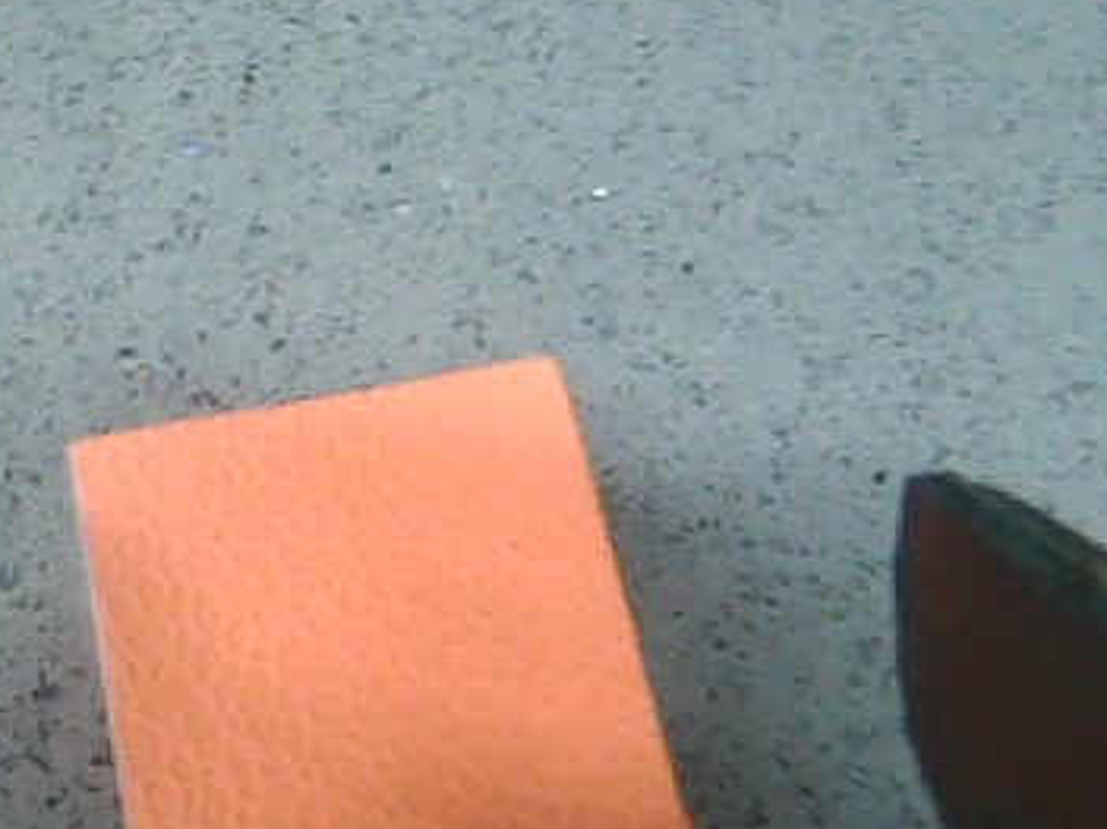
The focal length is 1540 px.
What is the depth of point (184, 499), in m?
0.17
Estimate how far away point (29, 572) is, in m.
0.23
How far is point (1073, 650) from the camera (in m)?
0.08
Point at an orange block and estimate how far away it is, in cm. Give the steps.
Location: (389, 742)
Edges: (113, 727), (631, 628)
Size in the image = sqrt((631 - 113)^2 + (727 - 628)^2) = 527 px
True size: about 5.7 cm
Distance = focal length * true size / size in the image = 1540 * 5.7 / 527 = 16.7 cm
